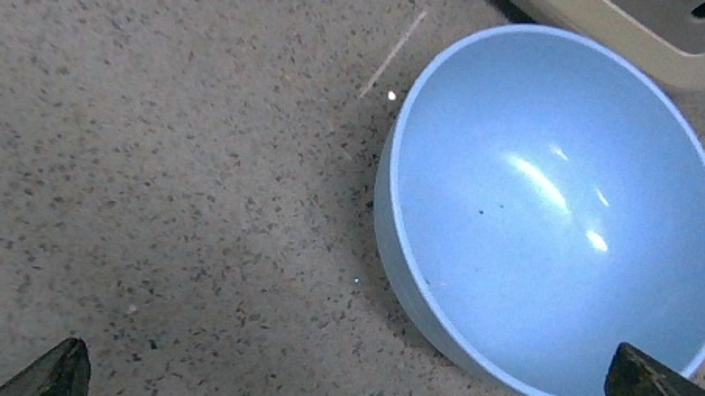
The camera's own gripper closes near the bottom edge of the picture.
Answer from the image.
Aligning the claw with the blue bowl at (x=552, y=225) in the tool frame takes 10.7cm right and 5.4cm down.
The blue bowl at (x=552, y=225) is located 19.8cm from the end effector's fingertips.
